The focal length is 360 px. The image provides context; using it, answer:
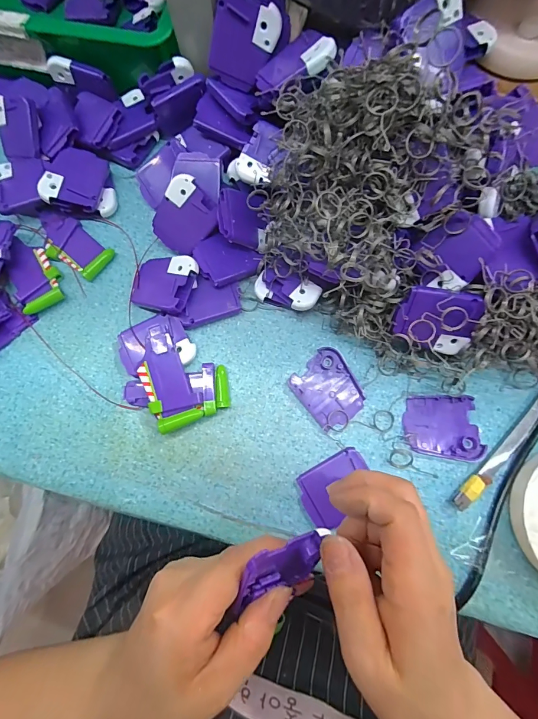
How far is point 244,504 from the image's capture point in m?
0.304

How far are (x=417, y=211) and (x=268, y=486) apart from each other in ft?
0.822

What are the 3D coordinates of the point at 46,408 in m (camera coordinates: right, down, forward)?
(-0.197, 0.043, 0.320)

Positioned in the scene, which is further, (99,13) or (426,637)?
(99,13)

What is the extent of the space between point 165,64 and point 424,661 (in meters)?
0.465

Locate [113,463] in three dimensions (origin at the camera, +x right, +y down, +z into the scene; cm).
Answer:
(-13.2, 8.8, 31.0)

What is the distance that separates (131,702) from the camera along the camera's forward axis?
188mm

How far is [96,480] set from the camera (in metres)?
0.308

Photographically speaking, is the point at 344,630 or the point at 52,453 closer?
the point at 344,630

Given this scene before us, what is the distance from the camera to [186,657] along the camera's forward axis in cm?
18.1

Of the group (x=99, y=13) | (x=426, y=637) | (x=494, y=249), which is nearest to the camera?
(x=426, y=637)

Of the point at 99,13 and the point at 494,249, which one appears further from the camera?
the point at 99,13

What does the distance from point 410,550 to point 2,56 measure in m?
0.544

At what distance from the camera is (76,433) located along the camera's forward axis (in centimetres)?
31.7

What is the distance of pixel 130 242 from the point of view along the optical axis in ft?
1.153

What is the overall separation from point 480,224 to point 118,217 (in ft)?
1.065

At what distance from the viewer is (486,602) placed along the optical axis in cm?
28.4

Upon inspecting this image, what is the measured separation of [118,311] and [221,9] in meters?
0.264

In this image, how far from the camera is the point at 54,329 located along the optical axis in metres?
0.335

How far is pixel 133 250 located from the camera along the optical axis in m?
0.347

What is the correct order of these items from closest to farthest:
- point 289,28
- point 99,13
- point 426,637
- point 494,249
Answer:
point 426,637
point 494,249
point 289,28
point 99,13

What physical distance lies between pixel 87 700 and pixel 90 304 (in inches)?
11.15

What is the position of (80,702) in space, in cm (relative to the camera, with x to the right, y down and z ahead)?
(-10.4, 18.8, 20.6)
